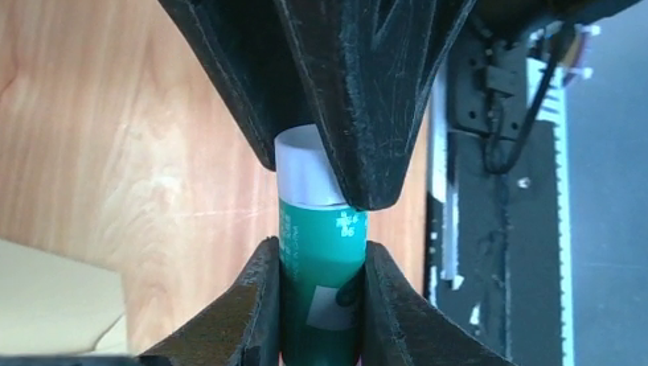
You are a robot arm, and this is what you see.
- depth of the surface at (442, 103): 40.1 centimeters
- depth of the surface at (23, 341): 25.9 centimeters
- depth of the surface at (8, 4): 28.4 centimeters
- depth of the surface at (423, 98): 11.0 centimeters
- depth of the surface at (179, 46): 32.0 centimeters
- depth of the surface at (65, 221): 27.8 centimeters
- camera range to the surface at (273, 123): 11.9 centimeters
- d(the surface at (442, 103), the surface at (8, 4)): 26.9 centimeters
